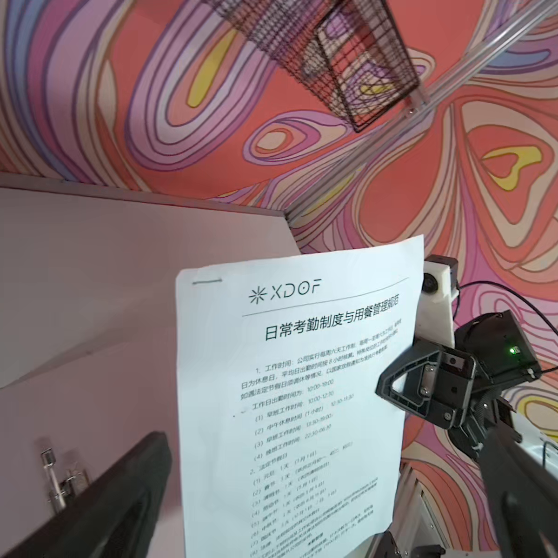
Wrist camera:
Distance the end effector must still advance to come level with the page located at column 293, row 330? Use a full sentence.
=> The forward offset of the page located at column 293, row 330 from the gripper's fingertips along the approach axis is 9 cm.
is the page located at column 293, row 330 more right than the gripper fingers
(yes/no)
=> no
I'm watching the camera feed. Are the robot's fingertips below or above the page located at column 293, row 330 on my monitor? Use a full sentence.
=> In the photo, the robot's fingertips are below the page located at column 293, row 330.
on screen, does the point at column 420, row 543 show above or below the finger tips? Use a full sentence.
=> The point at column 420, row 543 appears below the finger tips in the photo.
